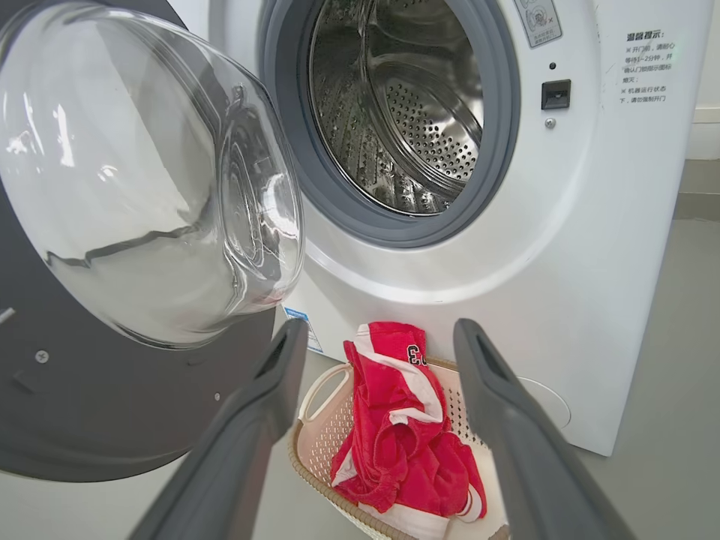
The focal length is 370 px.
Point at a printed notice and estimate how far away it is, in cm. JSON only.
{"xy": [650, 49], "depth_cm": 24.9}
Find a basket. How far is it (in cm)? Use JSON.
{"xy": [320, 430], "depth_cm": 55.6}
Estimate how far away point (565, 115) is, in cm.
31.9
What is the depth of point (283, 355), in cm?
9.2
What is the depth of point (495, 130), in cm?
35.8
